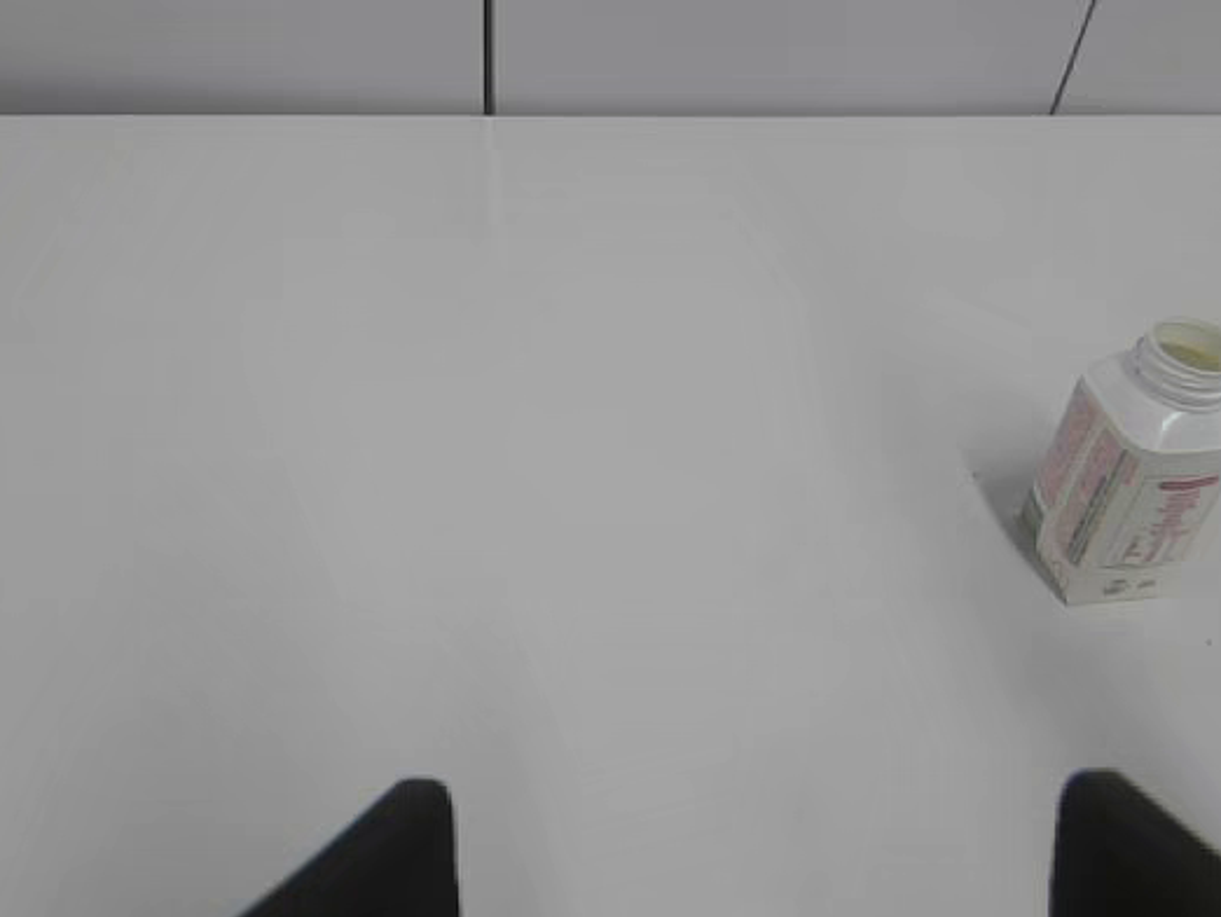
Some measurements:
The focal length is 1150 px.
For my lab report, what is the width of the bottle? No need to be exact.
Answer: 2 inches
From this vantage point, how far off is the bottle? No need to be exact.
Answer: 14 inches
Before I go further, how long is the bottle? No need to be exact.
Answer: 4 inches
